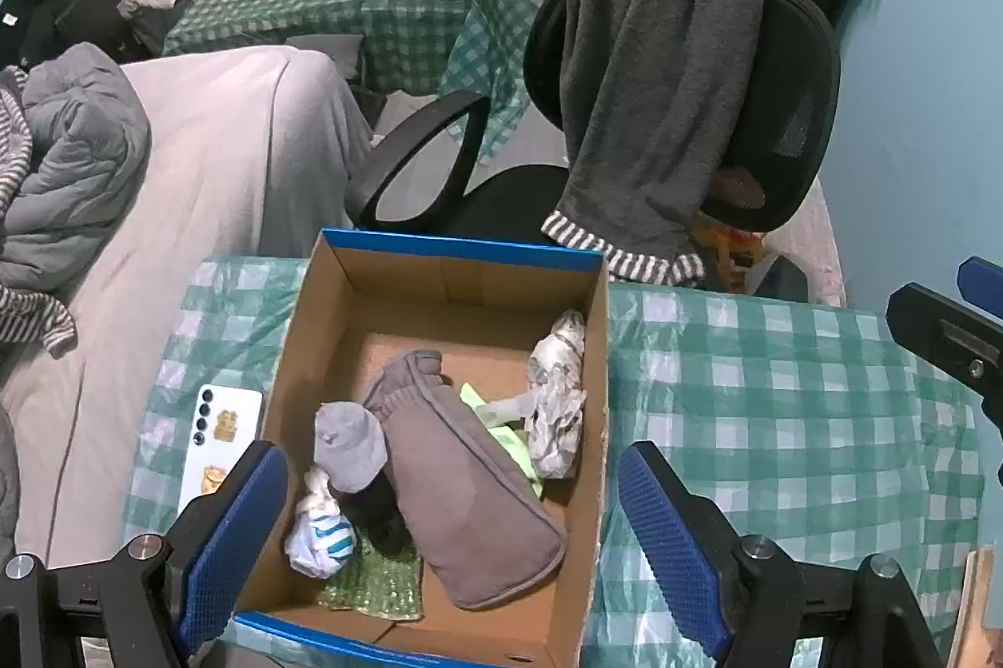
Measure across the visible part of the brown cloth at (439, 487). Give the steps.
True size ~ 9.3 cm
Opposite edges: (401, 513), (501, 446)
Size in the image = sqrt((501 - 401)**2 + (513 - 446)**2) = 120 px
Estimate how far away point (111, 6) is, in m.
1.27
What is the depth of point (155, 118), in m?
1.02
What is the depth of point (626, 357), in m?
0.43
